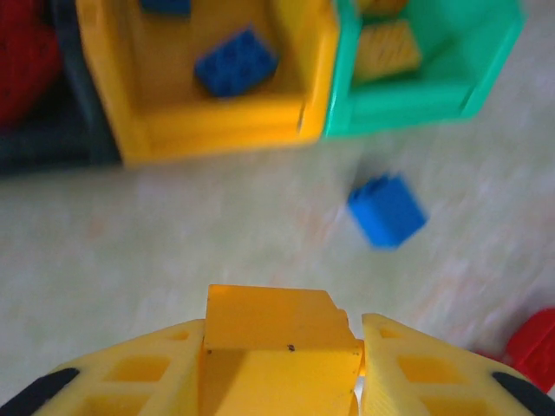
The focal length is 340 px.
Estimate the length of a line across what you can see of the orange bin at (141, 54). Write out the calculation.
True size ≈ 12.1 cm
Edges: (94, 82), (329, 82)
Size in the image = 329 − 94 = 235 px
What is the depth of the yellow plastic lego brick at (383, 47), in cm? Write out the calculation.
True size ≈ 3.7 cm
Edges: (378, 25), (389, 74)
Size in the image = √((389 − 378)² + (74 − 25)²) = 50 px
Distance from the camera = focal length × true size ÷ size in the image = 340 × 3.7 ÷ 50 = 25.2 cm
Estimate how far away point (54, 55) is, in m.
0.197
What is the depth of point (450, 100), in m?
0.232
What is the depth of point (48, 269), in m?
0.206
